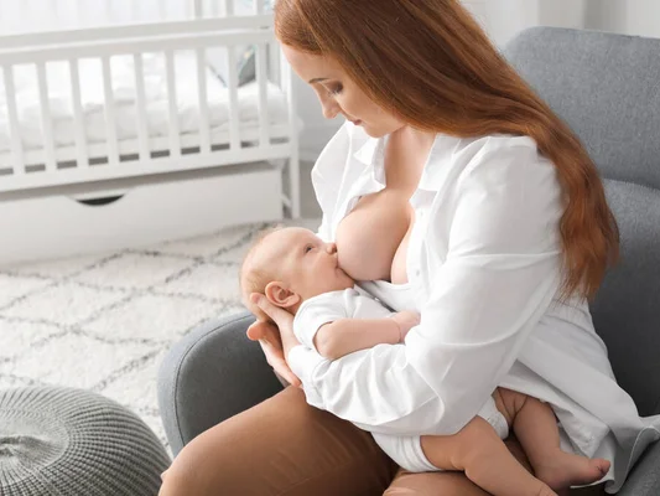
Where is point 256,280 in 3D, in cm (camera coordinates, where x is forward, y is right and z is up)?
(152, -11, -5)

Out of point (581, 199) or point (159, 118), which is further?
point (159, 118)

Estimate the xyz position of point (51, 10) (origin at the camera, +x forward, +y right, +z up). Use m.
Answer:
(3.77, -1.05, 0.89)

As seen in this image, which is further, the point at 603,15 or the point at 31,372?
the point at 603,15

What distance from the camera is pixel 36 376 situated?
2.57 m

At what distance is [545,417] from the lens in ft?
4.26

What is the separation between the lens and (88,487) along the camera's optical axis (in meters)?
1.53

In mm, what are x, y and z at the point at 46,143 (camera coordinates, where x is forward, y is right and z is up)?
(3107, -877, 323)

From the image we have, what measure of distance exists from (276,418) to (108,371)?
1.27 metres

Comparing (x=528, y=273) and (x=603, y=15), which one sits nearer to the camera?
(x=528, y=273)

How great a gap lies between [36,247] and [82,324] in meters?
0.54

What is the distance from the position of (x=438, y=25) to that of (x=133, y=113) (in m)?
2.11

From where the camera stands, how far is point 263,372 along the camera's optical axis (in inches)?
63.0

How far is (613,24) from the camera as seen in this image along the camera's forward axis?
3210 mm

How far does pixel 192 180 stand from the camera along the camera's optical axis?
335cm

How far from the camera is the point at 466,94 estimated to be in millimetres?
1274

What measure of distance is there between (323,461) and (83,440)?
1.47 feet

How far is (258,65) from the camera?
3255mm

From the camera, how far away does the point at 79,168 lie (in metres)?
3.17

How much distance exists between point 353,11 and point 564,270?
0.42 meters

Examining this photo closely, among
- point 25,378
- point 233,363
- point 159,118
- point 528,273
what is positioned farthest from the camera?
point 159,118

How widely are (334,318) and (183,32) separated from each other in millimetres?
2029

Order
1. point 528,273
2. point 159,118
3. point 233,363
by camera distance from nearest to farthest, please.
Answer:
point 528,273 < point 233,363 < point 159,118
